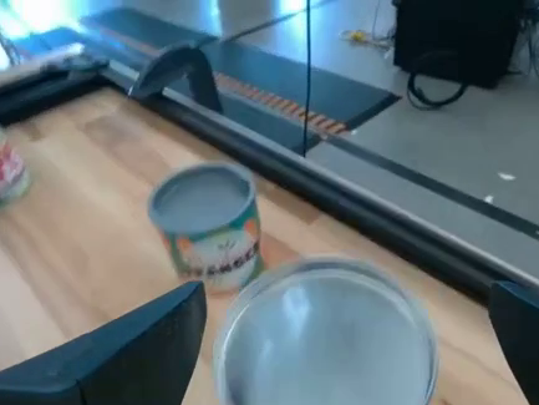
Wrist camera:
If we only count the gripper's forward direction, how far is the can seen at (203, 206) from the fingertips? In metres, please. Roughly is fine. ~0.13 metres
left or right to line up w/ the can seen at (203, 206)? left
